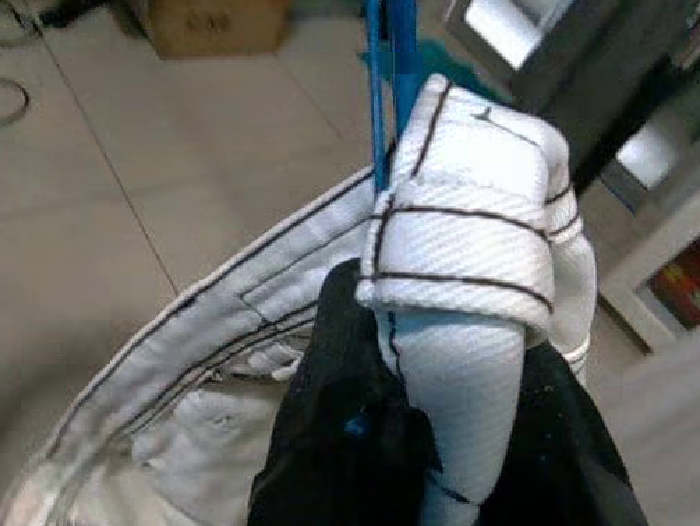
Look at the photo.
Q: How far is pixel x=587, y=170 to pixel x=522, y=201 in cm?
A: 56.4 cm
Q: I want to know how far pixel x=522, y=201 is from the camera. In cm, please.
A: 5.8 cm
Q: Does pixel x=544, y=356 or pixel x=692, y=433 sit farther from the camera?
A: pixel x=692, y=433
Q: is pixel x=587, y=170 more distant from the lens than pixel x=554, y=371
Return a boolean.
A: true
